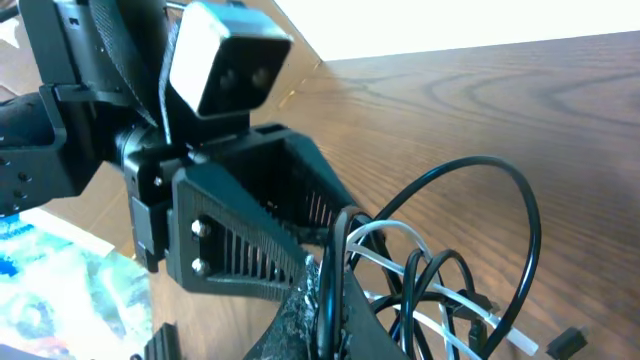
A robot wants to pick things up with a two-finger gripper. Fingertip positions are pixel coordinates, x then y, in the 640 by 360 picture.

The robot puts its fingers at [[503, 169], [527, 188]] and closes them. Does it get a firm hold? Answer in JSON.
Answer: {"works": false, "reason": "too_narrow"}

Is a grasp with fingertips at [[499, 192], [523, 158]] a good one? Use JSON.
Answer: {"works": true}

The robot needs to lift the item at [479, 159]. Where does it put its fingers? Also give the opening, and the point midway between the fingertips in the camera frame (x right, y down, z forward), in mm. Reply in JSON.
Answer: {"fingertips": [[503, 191], [526, 165]], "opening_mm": 39, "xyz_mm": [215, 0, 351]}

